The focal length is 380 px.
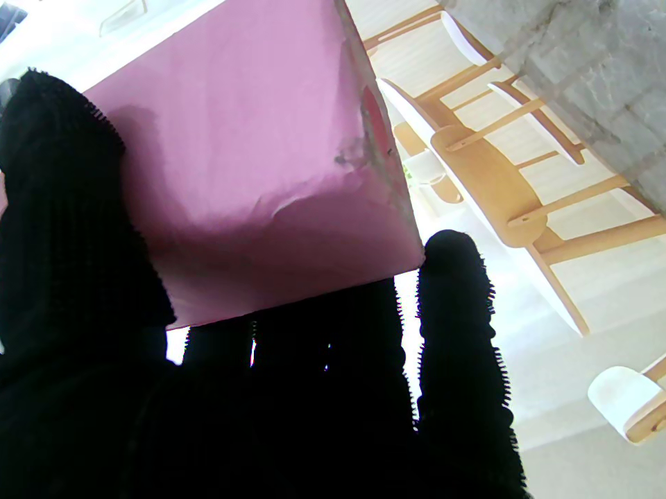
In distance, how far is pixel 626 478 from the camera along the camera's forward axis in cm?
30.3

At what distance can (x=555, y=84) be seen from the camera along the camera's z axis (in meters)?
0.413

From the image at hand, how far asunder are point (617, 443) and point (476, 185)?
259mm

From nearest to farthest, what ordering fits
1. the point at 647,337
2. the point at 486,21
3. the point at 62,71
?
the point at 647,337 → the point at 486,21 → the point at 62,71

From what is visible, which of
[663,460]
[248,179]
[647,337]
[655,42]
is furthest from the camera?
[647,337]

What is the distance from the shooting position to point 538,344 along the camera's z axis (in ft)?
1.167

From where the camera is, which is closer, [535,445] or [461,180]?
[535,445]

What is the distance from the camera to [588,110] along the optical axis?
38.4 cm

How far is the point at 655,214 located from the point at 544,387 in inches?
7.73

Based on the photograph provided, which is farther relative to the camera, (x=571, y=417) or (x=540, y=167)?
(x=540, y=167)

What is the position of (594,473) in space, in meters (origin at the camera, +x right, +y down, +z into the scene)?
(0.196, 0.170, 0.307)

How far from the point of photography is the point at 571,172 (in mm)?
423

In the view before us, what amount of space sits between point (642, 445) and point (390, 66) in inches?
20.37

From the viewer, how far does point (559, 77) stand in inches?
15.50

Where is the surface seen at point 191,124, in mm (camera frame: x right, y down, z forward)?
(-35, -31, 91)

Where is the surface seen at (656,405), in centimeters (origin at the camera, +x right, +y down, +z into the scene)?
(24.8, 12.1, 32.1)

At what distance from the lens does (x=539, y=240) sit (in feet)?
1.302

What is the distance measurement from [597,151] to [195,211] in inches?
17.87

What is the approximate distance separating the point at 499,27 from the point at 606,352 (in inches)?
13.85

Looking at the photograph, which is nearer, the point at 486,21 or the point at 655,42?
the point at 655,42

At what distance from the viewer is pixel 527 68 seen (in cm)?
45.1

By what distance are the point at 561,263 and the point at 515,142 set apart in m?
0.153

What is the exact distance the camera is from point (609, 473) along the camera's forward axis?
0.306 metres
